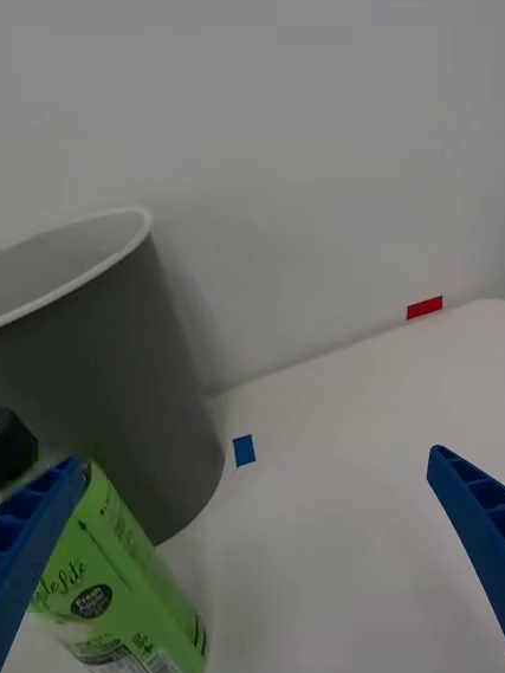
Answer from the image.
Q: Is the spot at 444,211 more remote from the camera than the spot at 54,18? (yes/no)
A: yes
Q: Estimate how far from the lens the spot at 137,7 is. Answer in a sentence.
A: Measured from the camera, the spot at 137,7 is 13.7 in away.
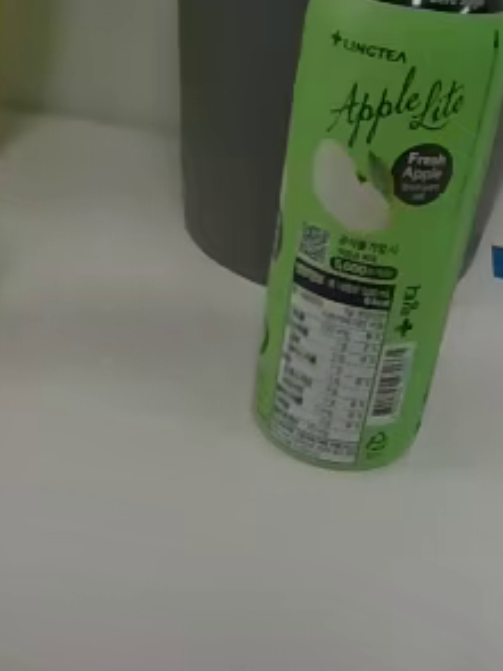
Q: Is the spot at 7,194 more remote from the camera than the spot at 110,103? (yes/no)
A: no
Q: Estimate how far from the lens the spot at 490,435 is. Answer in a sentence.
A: Measured from the camera, the spot at 490,435 is 13.6 in away.
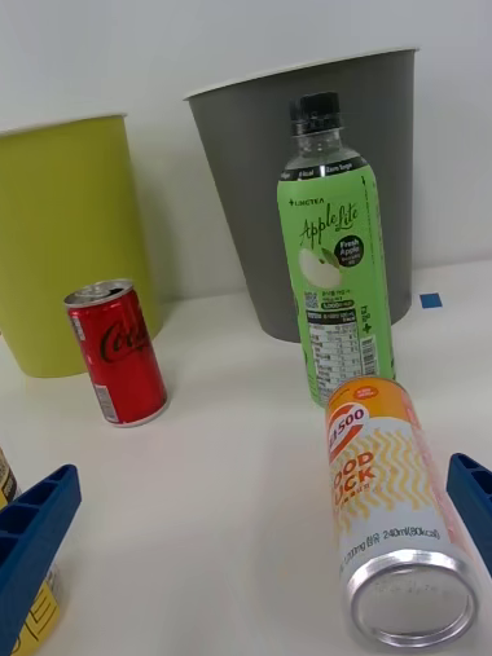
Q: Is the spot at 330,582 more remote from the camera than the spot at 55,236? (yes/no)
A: no
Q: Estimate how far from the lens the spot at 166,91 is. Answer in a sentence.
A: Measured from the camera, the spot at 166,91 is 22.0 in away.
